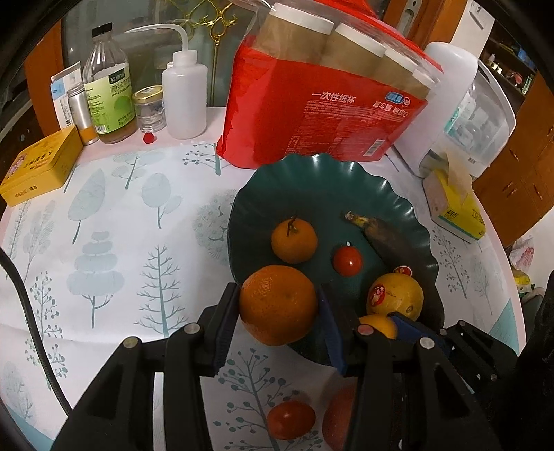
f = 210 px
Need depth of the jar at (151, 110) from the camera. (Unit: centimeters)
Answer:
About 23.8 cm
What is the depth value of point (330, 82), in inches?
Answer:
About 6.1 in
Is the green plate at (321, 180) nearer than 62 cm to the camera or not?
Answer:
Yep
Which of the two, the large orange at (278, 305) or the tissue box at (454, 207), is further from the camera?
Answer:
The tissue box
